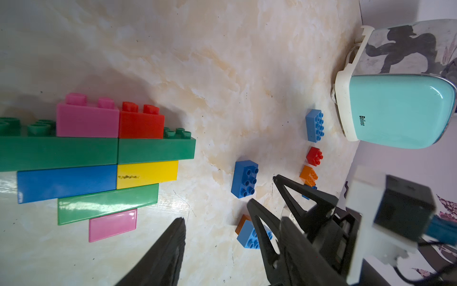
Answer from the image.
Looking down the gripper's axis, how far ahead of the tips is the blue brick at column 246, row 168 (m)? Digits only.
0.125
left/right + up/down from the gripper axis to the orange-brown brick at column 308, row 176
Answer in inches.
right: 7.2, then down: 6.2
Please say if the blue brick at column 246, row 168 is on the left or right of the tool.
right
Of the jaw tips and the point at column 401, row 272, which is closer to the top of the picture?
the jaw tips
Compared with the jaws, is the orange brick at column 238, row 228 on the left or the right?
right
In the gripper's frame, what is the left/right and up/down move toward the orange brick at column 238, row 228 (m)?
right: 0.015, then down: 0.164
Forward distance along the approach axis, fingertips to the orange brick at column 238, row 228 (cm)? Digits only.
11.4
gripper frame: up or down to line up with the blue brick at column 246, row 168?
down
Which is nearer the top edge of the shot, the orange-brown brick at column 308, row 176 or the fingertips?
the orange-brown brick at column 308, row 176
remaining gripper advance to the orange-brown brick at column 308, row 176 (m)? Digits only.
0.232
